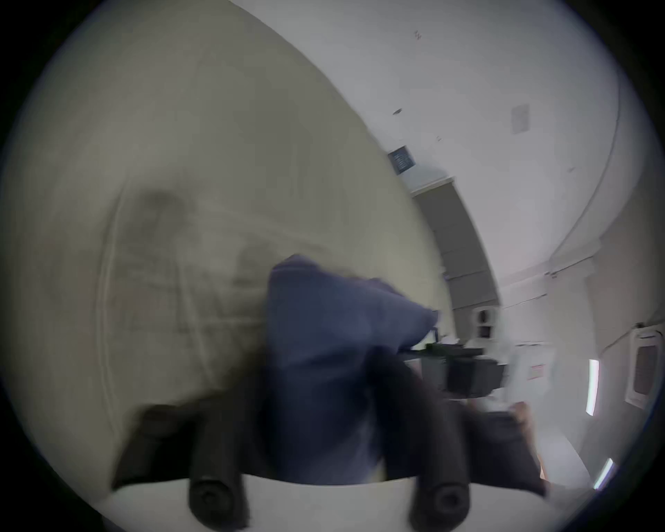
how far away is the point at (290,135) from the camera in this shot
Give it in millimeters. 177 millimeters
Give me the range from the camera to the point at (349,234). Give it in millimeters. 217 millimeters
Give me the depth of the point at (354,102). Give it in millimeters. 696 millimeters
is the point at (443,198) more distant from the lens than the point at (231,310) yes
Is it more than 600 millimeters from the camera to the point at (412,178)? yes
